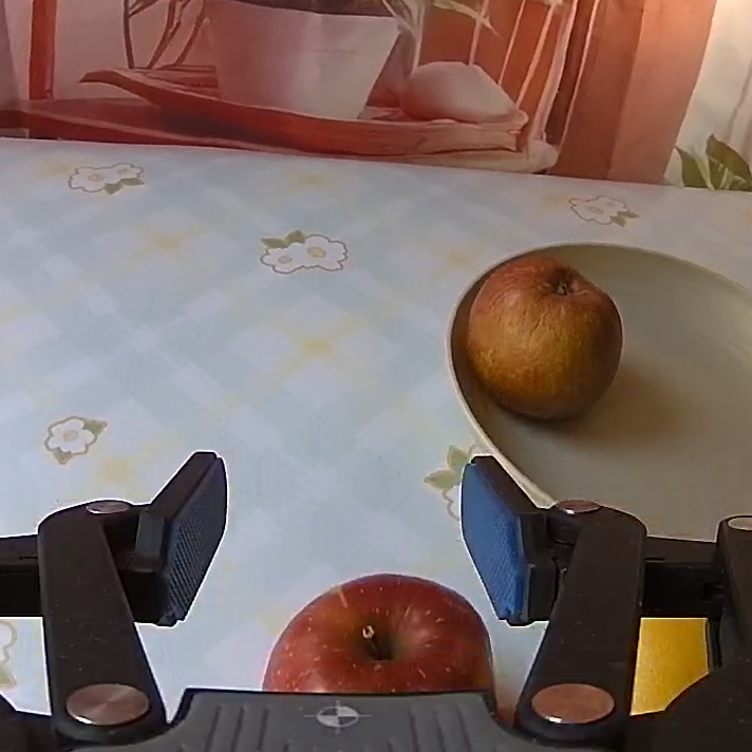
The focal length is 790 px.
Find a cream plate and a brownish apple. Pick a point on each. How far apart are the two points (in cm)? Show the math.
Cream plate: at (726, 416), depth ≈ 32.9 cm
Brownish apple: at (546, 337), depth ≈ 29.4 cm
Offset across the image ≈ 10.6 cm
Depth offset = 32.9 − 29.4 = 3.5 cm
Straight-line distance = √(offset across the image² + depth offset²) = √(10.6² + 3.5²) = 11.2 cm
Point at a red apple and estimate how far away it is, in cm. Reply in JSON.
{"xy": [377, 638], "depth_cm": 18.2}
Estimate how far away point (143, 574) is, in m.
0.096
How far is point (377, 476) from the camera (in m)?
0.295
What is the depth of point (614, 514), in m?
0.102
